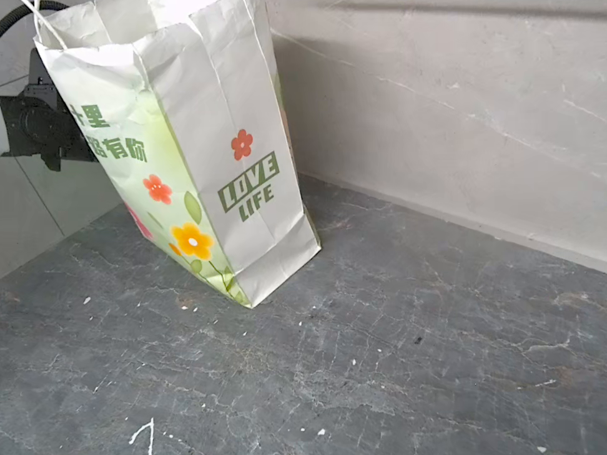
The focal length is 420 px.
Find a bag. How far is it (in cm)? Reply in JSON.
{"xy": [160, 56], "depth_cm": 31.8}
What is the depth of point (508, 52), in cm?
40.8
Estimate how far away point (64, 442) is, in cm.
36.7
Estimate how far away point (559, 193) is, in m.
0.452
